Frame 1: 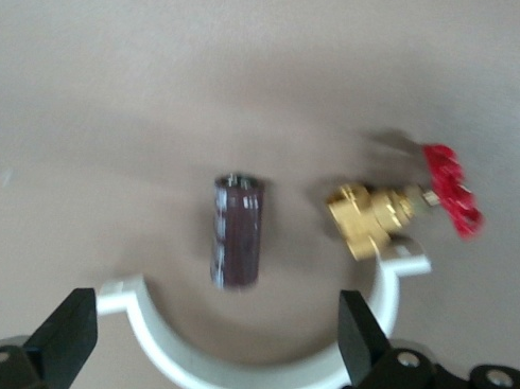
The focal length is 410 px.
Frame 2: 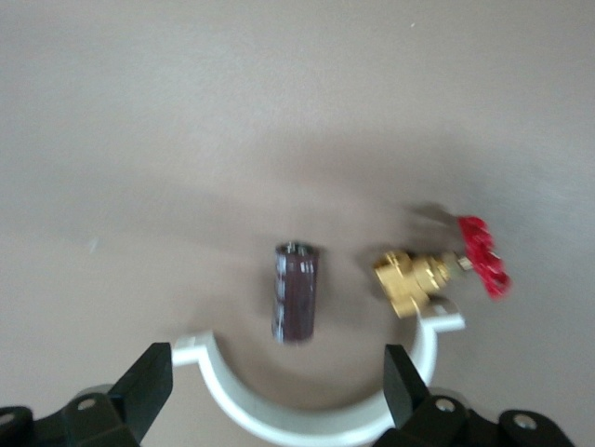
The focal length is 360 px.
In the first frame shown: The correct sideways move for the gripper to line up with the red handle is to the right.
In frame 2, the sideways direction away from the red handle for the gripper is left.
